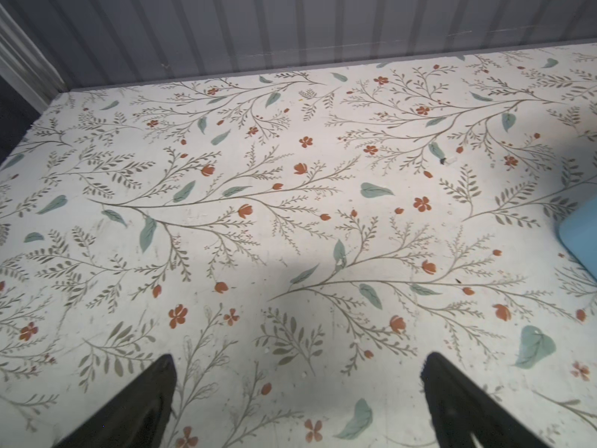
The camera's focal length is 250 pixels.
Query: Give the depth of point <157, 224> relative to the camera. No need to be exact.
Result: 10 inches.
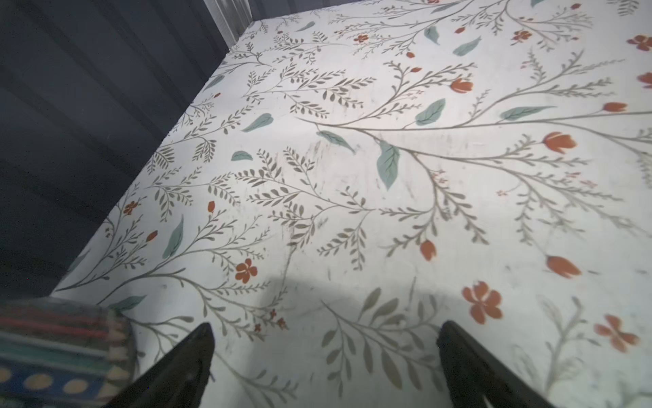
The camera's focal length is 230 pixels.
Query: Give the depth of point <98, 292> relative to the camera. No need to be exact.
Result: 6 inches.
